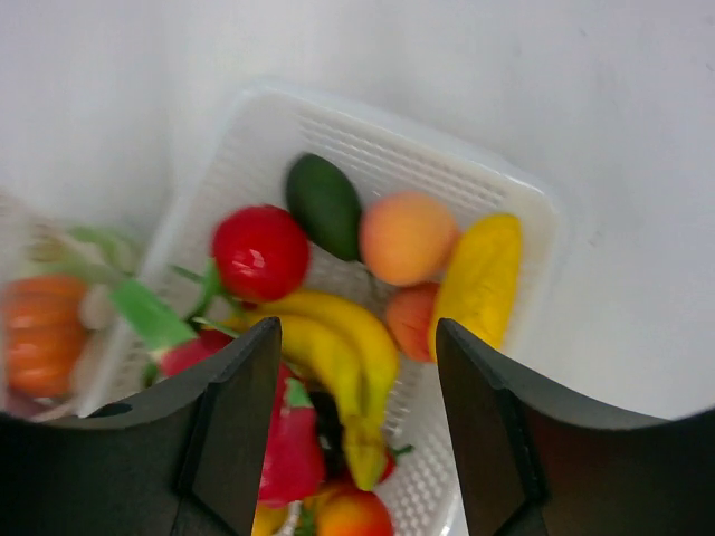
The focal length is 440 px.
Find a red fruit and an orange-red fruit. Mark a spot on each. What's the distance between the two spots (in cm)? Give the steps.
Red fruit: at (259, 248), depth ≈ 31.1 cm
Orange-red fruit: at (408, 229), depth ≈ 31.5 cm
Gap in the image plane ≈ 10.7 cm
Depth gap = 31.5 - 31.1 = 0.4 cm
Straight-line distance = √(gap in the image plane² + depth gap²) = √(10.7² + 0.4²) = 10.7 cm
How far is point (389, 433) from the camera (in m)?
0.377
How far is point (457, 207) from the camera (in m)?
0.326
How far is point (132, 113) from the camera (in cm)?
43.0
